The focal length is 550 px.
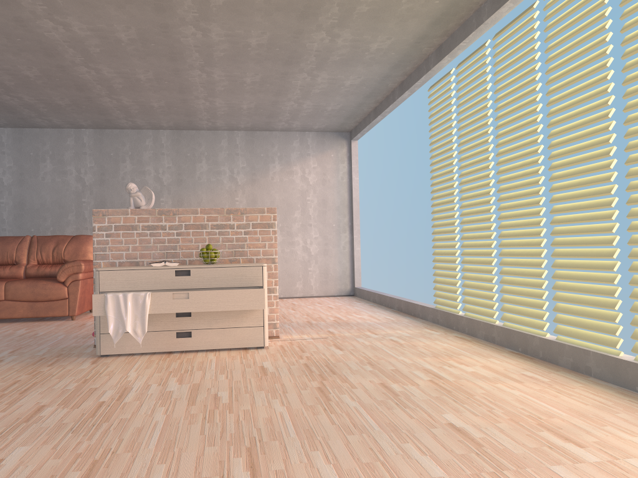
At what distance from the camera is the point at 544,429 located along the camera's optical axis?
2.10 m

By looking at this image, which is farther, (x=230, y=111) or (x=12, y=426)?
(x=230, y=111)

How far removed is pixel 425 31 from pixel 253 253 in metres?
2.29

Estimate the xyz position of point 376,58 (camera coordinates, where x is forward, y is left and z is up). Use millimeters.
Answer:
(5137, -530, 1677)

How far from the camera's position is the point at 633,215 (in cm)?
263

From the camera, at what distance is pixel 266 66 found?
5272 millimetres

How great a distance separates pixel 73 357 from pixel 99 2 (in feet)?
8.14

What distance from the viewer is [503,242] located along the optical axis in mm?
3892

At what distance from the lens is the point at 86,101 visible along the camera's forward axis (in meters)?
6.34

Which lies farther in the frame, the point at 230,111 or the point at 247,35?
the point at 230,111

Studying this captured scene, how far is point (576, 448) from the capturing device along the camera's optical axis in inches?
74.8

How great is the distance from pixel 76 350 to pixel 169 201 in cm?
403

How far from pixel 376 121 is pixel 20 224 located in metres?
5.00

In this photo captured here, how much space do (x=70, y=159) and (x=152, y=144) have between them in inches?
44.3

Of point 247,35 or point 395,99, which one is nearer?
point 247,35

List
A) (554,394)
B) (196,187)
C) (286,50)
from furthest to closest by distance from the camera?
(196,187) → (286,50) → (554,394)

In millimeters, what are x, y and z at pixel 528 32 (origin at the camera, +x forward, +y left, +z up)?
(3491, -1325, 1305)

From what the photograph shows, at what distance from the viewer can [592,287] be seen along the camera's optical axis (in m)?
2.95

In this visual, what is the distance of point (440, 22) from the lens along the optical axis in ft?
14.3

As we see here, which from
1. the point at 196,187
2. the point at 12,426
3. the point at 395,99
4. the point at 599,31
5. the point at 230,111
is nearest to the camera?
the point at 12,426

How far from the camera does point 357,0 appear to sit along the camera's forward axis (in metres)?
3.93

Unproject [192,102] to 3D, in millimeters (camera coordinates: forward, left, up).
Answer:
(6477, 1486, 1603)

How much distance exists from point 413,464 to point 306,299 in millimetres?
6196
